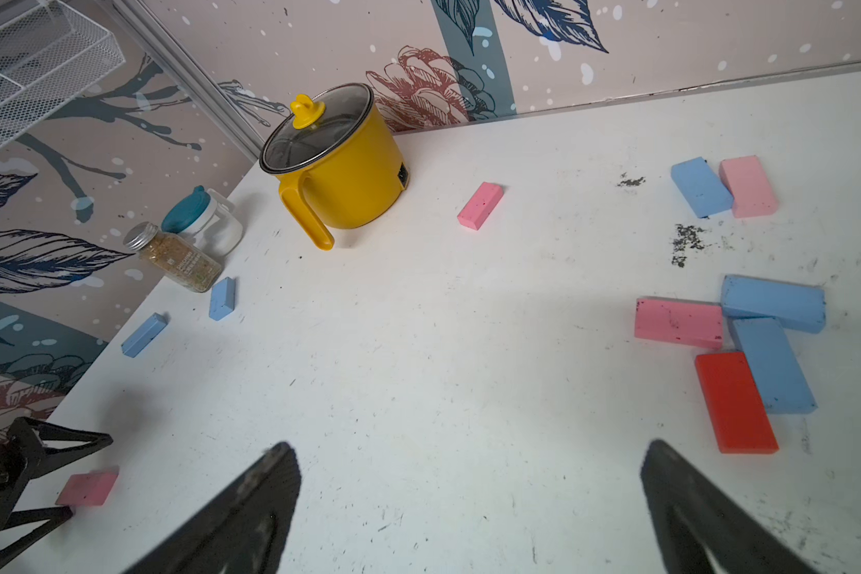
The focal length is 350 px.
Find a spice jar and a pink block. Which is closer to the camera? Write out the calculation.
Spice jar: pixel (189, 267), depth ≈ 52.9 cm
Pink block: pixel (666, 321), depth ≈ 28.0 cm
Comparison: 28.0 < 52.9
Answer: pink block
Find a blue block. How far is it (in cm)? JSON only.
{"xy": [752, 297], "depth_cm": 26.8}
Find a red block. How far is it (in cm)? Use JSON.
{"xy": [742, 428], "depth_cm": 22.8}
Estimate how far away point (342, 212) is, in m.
0.481
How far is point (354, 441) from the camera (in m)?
0.329
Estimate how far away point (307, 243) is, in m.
0.535
